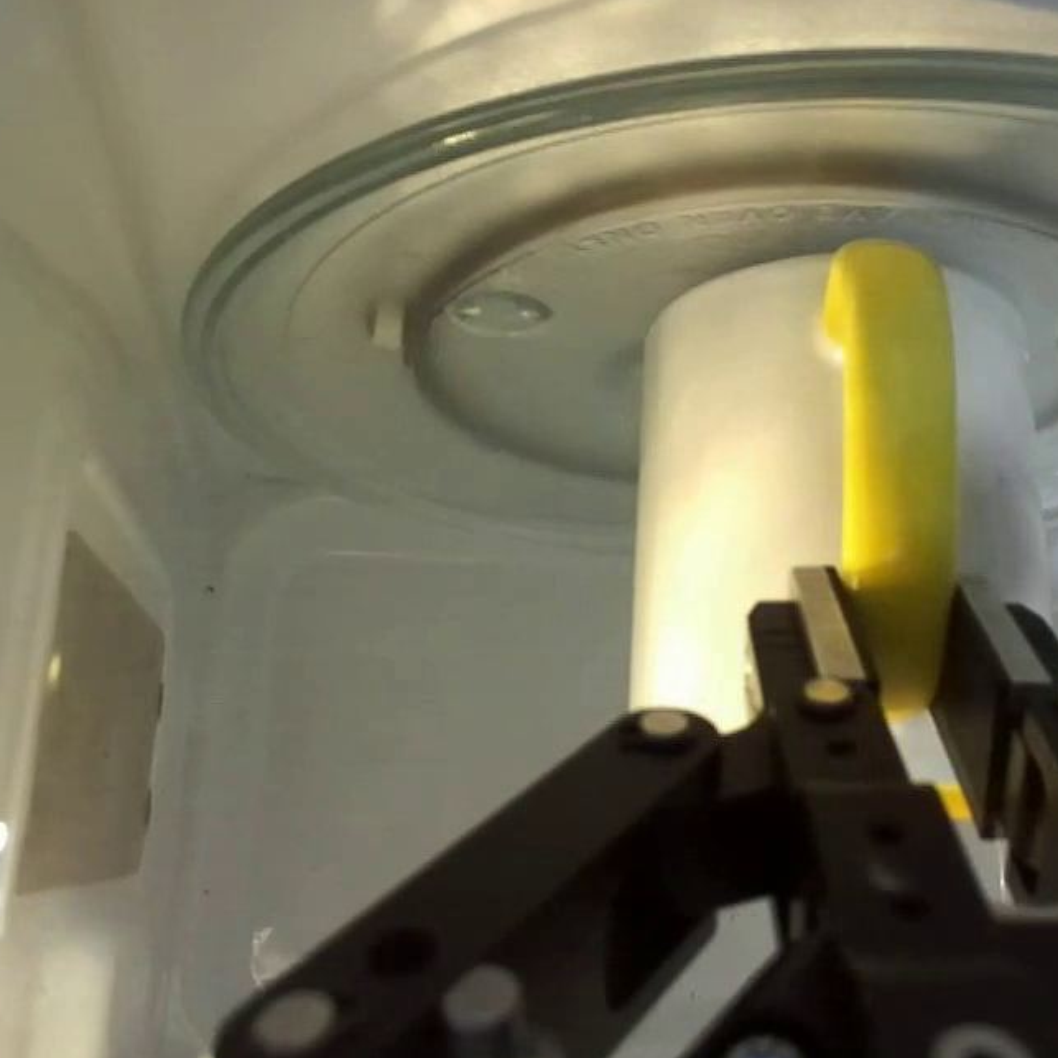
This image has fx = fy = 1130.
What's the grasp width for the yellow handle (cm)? 1.6
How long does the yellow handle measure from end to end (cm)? 7.2
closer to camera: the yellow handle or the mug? yellow handle
